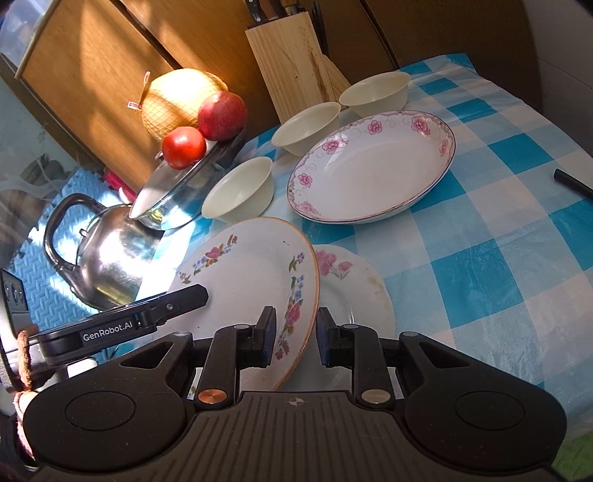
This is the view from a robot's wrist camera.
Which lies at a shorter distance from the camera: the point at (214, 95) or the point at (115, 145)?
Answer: The point at (214, 95), by the look of it.
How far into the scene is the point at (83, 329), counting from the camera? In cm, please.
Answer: About 12.3 centimetres from the camera.
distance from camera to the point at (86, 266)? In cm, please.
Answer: Its depth is about 44.7 centimetres.
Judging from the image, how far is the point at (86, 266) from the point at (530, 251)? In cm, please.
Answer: Looks like 66.6 centimetres.
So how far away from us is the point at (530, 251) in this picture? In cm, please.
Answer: I'd say 14.7 centimetres.
